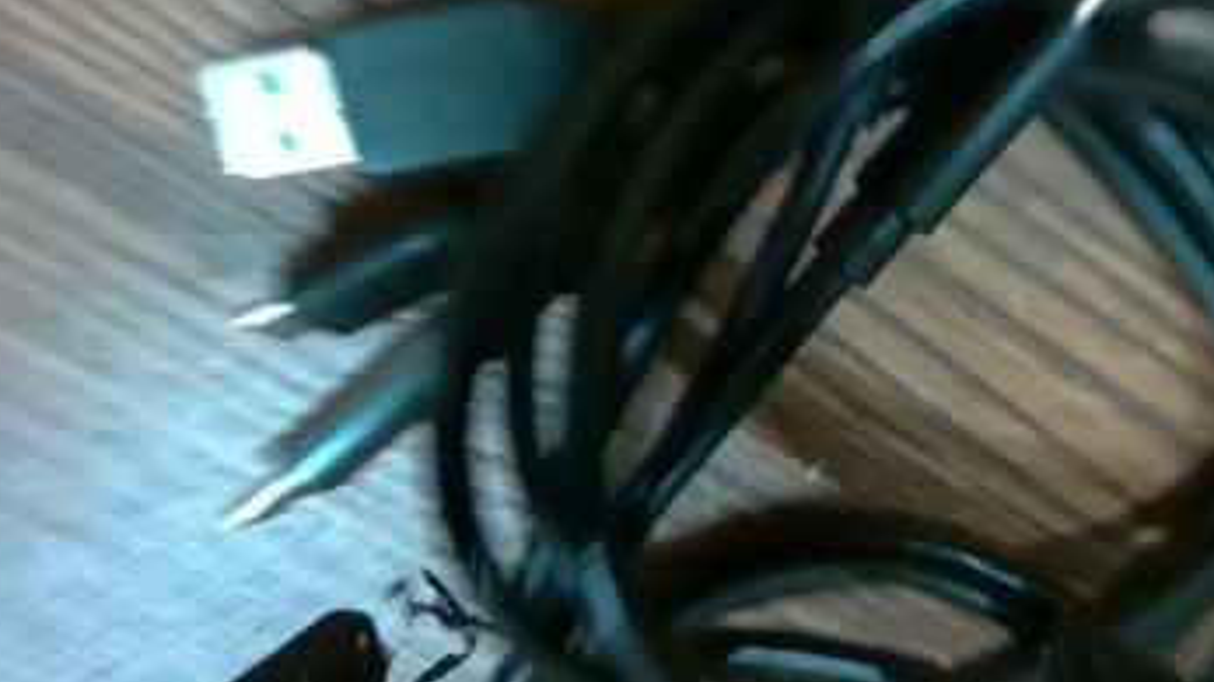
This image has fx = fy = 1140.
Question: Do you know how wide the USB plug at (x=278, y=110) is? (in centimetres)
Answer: 1.7 centimetres.

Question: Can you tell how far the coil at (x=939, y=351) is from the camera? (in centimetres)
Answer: 13.7 centimetres.

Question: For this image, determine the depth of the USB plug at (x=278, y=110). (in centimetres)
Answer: 11.9 centimetres.

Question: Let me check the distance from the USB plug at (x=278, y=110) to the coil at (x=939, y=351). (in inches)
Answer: 3.1 inches.

